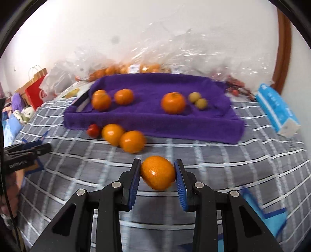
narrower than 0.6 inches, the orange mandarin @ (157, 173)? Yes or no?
No.
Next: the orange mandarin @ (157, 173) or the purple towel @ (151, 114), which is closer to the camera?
The orange mandarin.
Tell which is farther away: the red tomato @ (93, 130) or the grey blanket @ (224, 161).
The red tomato.
